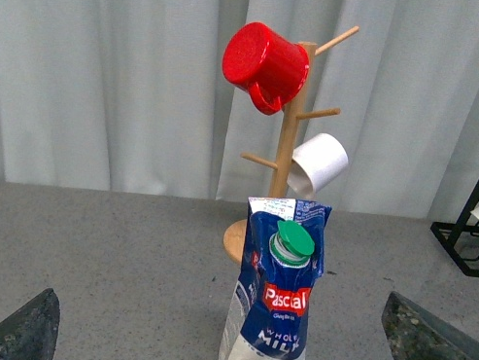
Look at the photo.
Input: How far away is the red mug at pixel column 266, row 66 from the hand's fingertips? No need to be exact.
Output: About 360 mm.
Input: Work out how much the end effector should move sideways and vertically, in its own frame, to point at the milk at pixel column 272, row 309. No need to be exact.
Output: Right by 56 mm and down by 118 mm.
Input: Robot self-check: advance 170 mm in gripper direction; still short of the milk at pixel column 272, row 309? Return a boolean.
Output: False
